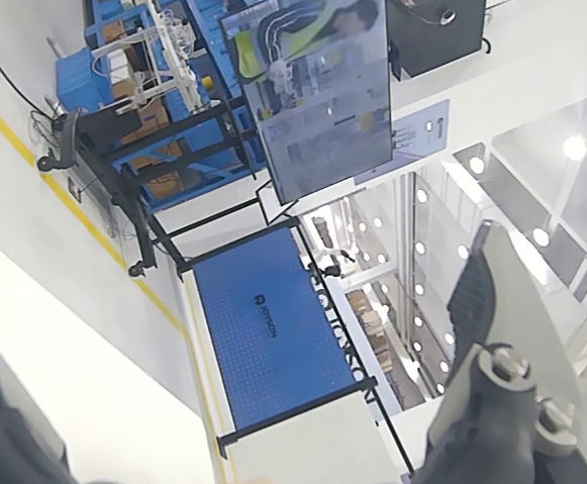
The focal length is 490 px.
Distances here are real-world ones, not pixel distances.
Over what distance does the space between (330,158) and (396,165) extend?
96.0cm

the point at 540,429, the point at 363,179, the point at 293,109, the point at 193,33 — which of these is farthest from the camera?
the point at 363,179

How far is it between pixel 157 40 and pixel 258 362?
93.60 inches

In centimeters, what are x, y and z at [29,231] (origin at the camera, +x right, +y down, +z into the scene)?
(-106.7, -3.7, 186.7)

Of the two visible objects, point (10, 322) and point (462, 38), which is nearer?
point (10, 322)

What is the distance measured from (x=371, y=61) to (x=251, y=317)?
84.93 inches

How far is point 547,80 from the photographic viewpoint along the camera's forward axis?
3729 mm

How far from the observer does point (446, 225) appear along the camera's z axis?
601.3 cm

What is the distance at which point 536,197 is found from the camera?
515.6cm

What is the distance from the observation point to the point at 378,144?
125.48 inches

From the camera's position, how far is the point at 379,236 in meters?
6.063

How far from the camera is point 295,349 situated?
11.942ft

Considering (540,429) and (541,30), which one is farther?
(541,30)

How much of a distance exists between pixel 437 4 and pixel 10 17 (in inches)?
105.14

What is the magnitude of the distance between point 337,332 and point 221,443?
1.133 meters

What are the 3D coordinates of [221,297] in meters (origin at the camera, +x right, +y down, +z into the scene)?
(-0.597, 0.460, 4.037)

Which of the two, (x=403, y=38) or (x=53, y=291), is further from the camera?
(x=403, y=38)

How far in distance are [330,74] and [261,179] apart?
1.313m

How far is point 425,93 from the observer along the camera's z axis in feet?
11.292

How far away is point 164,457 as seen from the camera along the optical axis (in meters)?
0.741

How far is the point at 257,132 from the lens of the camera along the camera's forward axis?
109.45 inches

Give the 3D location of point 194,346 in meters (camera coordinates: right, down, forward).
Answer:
(-0.783, 0.822, 3.838)

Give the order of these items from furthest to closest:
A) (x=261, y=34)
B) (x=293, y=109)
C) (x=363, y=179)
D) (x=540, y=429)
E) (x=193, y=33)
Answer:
1. (x=363, y=179)
2. (x=193, y=33)
3. (x=293, y=109)
4. (x=261, y=34)
5. (x=540, y=429)
